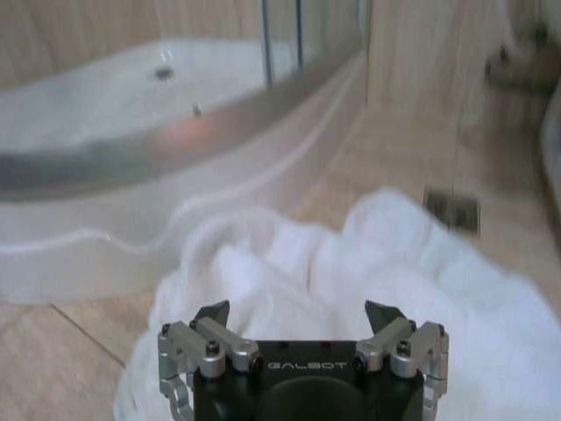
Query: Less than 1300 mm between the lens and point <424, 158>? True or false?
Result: True
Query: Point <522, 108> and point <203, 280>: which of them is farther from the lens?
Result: Point <522, 108>
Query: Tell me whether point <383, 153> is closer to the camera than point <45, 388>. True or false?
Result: False
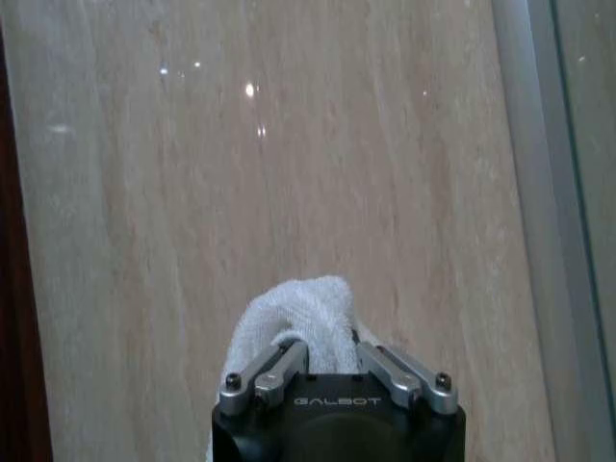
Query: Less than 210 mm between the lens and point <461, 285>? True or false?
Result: False
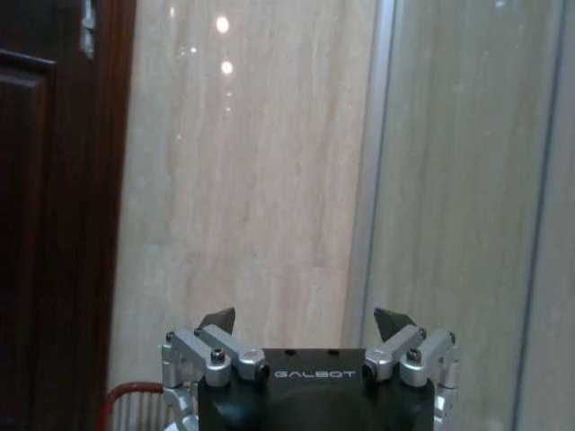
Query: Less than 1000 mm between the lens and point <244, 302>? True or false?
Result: True
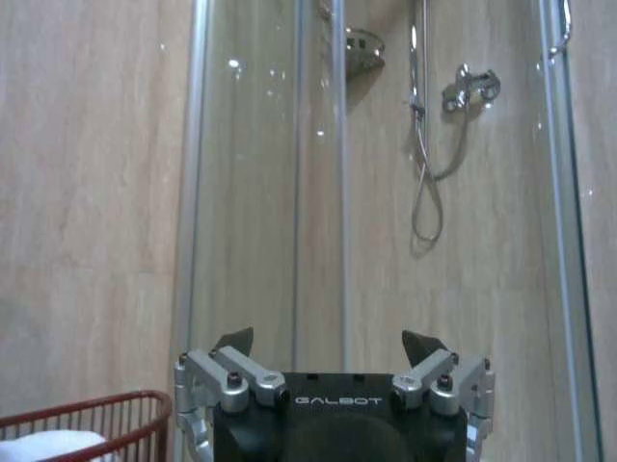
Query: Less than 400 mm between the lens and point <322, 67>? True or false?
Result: False
